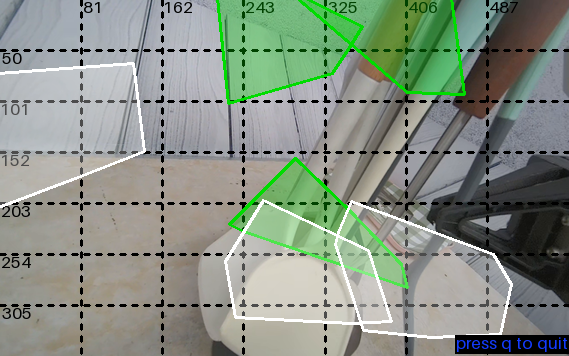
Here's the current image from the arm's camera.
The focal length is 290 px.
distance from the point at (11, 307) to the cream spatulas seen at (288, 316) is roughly 26.8 cm
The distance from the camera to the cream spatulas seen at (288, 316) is 20.0 cm.
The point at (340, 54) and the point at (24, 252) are 69.3 cm apart.
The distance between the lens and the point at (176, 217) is 42.8 cm.
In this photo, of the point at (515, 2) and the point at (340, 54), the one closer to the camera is the point at (515, 2).
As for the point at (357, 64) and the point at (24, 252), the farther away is the point at (24, 252).
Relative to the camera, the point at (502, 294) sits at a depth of 63.4 cm.
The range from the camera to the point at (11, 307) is 25.1 cm.
